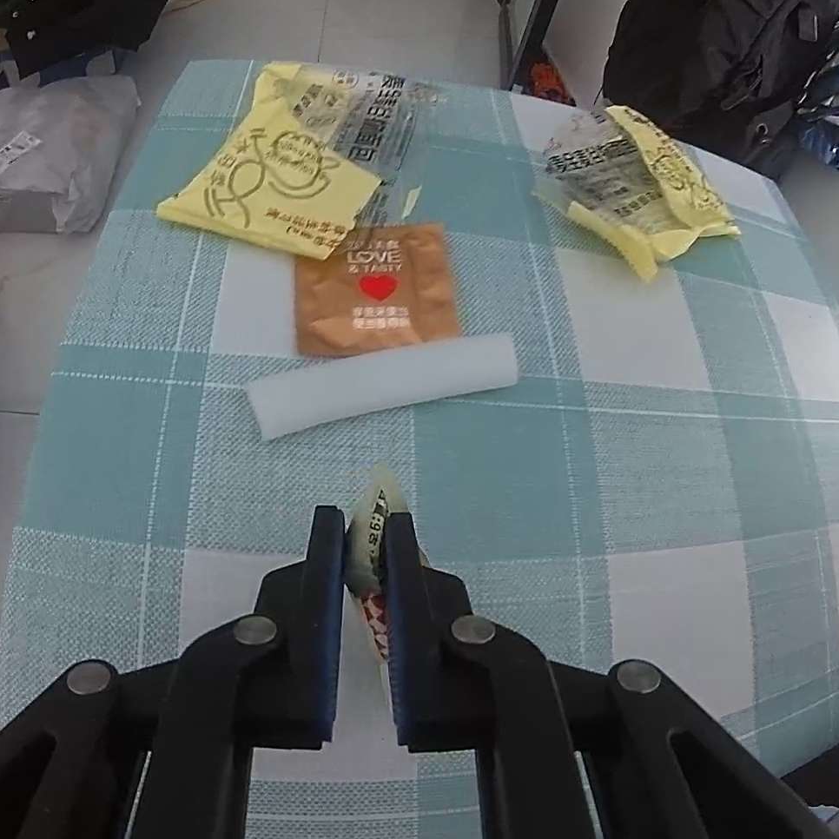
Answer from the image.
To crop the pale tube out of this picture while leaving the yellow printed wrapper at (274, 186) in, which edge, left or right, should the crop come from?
right
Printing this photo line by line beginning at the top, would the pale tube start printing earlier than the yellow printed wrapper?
no
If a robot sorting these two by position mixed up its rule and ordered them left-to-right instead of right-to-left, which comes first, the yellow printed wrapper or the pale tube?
the yellow printed wrapper
